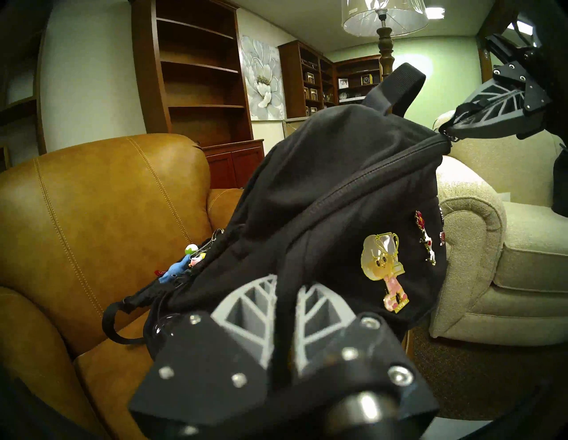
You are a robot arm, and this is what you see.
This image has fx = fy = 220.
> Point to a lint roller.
I don't see a lint roller.
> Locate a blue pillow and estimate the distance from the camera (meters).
I'd need a view that shows the blue pillow, and this one doesn't.
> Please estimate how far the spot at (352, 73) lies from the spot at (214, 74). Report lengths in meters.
Roughly 3.28 m.
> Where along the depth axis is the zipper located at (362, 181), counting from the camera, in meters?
Roughly 0.12 m from the viewpoint.
